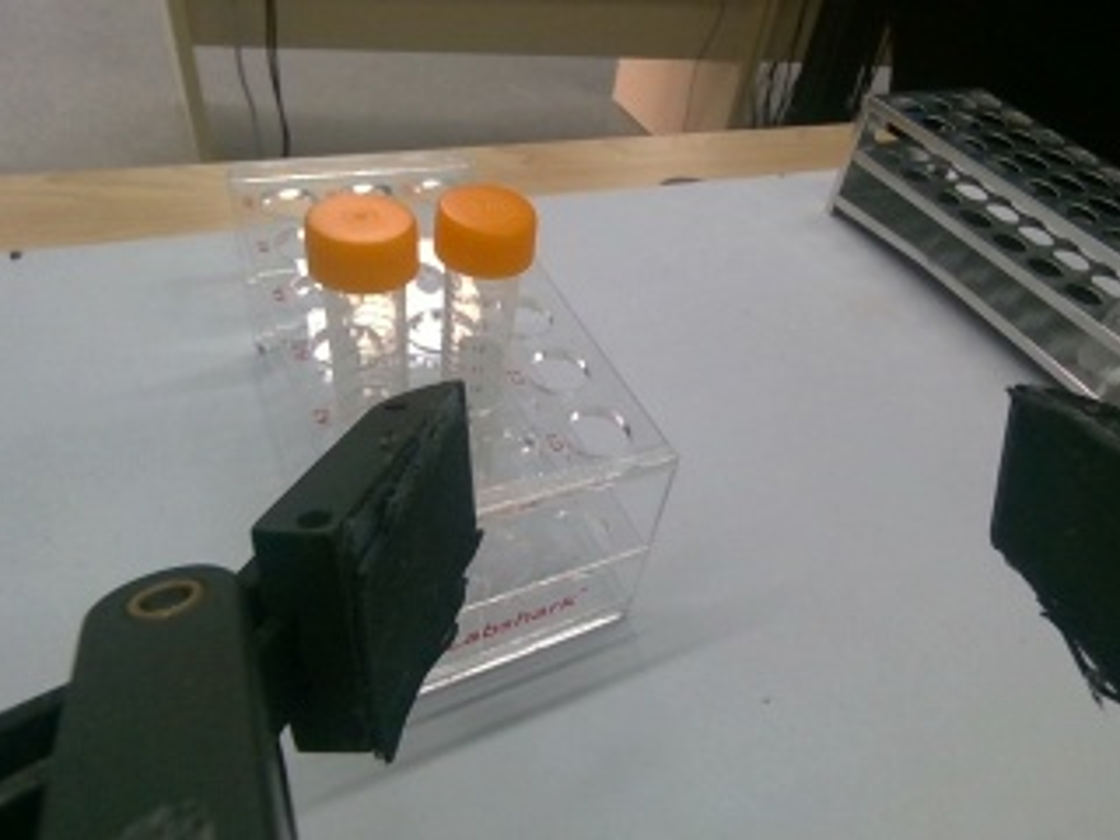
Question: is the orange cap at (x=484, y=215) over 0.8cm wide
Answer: yes

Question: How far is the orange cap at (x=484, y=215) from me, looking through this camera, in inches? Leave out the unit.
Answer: 6.1

